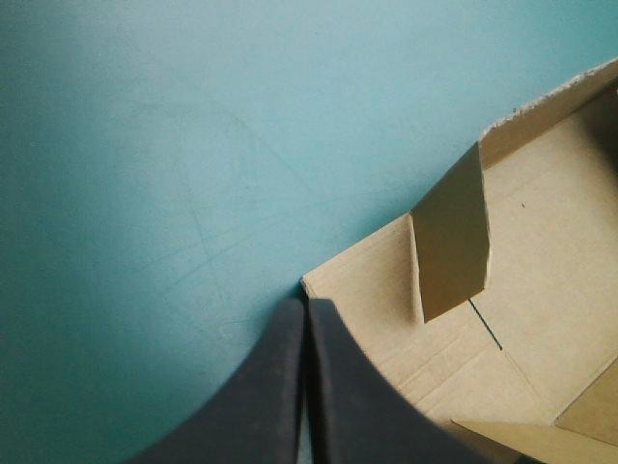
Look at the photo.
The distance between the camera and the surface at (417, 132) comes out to 0.401 metres.
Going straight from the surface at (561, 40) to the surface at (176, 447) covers 0.537 metres.
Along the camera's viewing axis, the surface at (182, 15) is 0.381 metres out.
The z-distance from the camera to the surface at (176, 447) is 0.061 metres.
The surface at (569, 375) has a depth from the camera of 0.356 metres.
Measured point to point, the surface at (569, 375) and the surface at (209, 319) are 0.266 metres apart.
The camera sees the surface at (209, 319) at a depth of 0.309 metres.
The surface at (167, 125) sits 0.347 metres from the camera.
